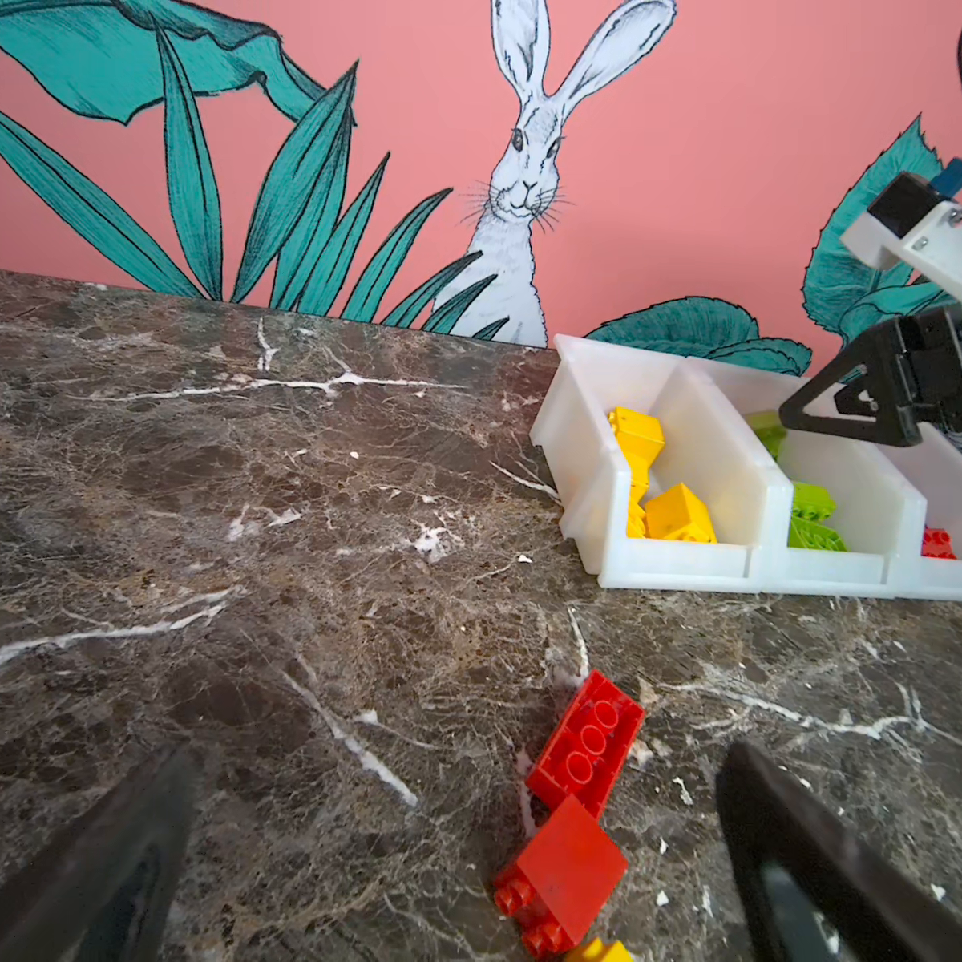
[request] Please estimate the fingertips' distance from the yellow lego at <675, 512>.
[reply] 32.0 cm
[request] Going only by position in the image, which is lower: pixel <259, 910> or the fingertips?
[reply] Pixel <259, 910>
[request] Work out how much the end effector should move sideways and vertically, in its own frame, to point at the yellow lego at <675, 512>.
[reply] Right: 15.6 cm and down: 10.8 cm
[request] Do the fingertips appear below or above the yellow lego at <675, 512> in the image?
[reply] Below
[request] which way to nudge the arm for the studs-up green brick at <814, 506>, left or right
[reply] Right
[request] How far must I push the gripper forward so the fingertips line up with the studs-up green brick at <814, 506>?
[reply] 28.8 cm
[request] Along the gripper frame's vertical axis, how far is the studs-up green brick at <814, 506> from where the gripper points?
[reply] Down: 12.1 cm
